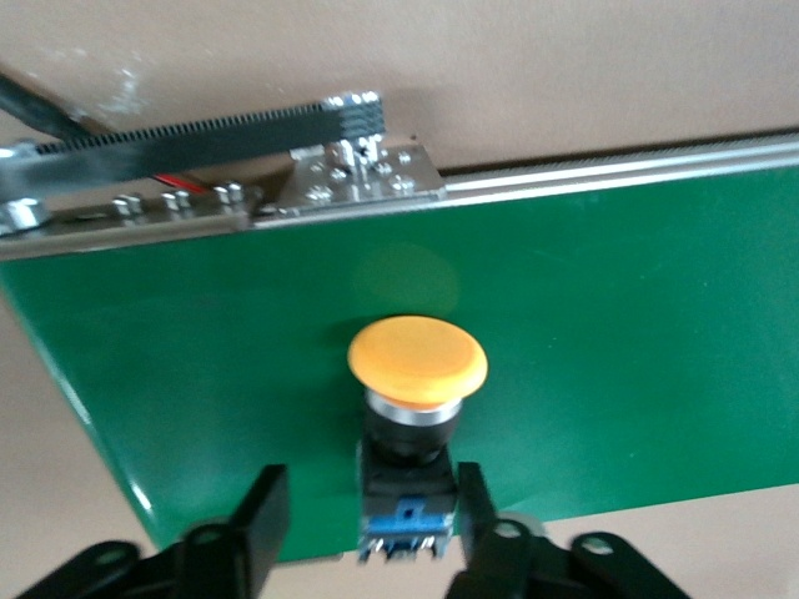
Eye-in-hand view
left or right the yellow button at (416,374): Right
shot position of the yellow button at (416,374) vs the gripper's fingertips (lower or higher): Higher
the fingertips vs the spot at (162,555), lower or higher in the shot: Higher
